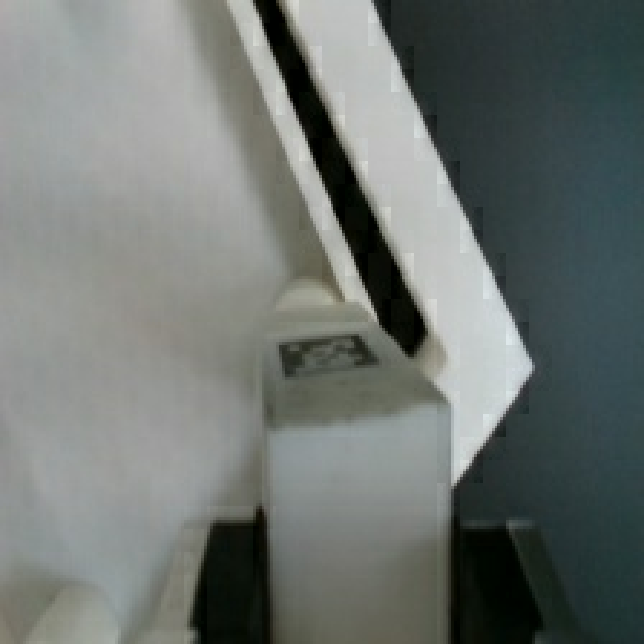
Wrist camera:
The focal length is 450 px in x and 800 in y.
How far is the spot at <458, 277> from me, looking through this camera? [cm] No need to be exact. approximately 15 centimetres
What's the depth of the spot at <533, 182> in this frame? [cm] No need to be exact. approximately 17 centimetres
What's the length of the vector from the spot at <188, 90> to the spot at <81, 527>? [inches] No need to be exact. approximately 4 inches
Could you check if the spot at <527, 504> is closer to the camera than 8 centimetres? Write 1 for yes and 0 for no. 0
